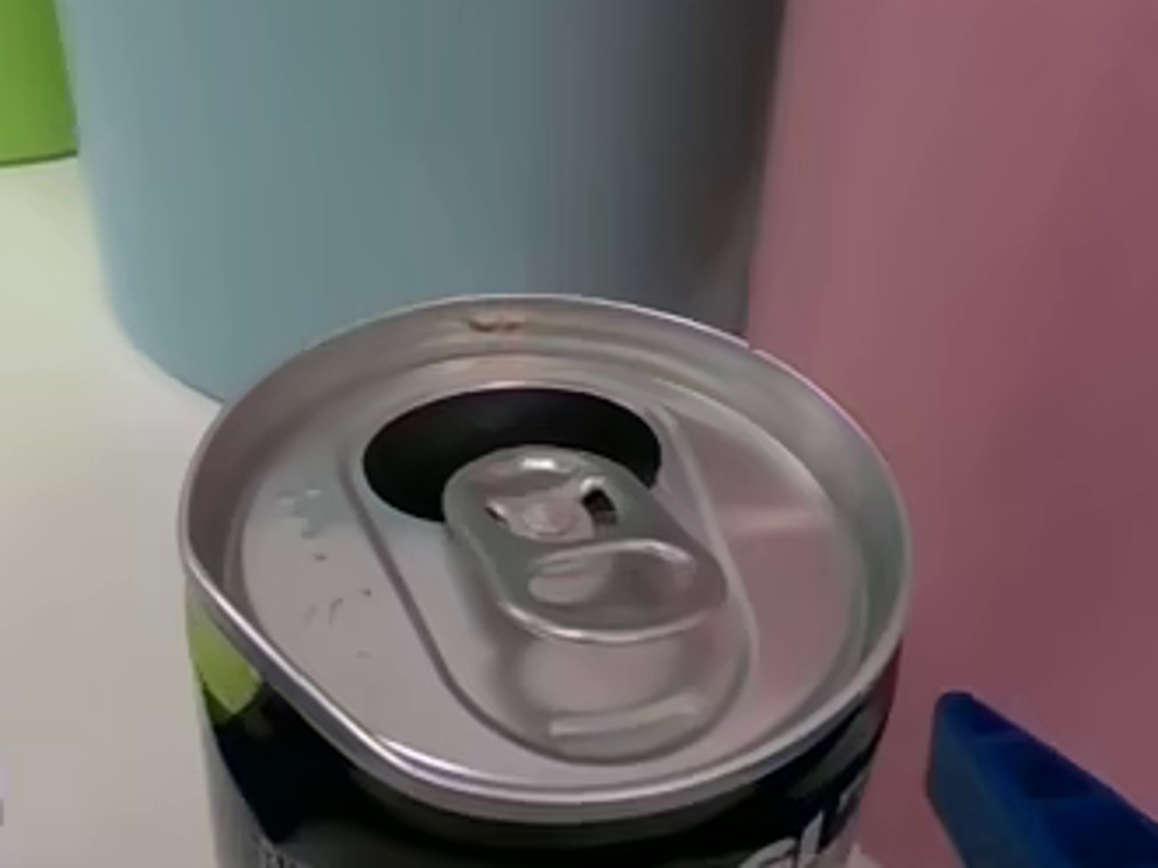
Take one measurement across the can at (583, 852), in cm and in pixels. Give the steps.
True size: about 4.6 cm
Opposite edges: (222, 852), (844, 852)
Size in pixels = 844 - 222 = 622 px
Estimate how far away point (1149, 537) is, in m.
0.141
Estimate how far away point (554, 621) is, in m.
0.092
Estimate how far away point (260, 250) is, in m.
0.248
